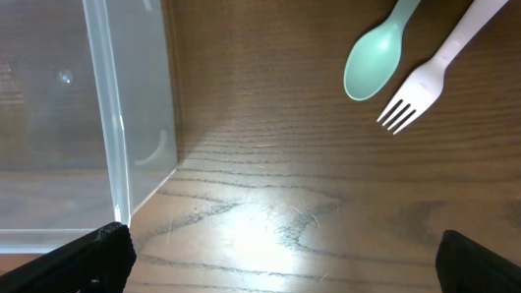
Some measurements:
If we cropped this photo down to only its left half, would the pale fork at (419, 91) still be in it?
Answer:
No.
Scanning this image right to left, as in Arabic, would you reach the spoon at (376, 52) after or before the centre?
Answer:
Before.
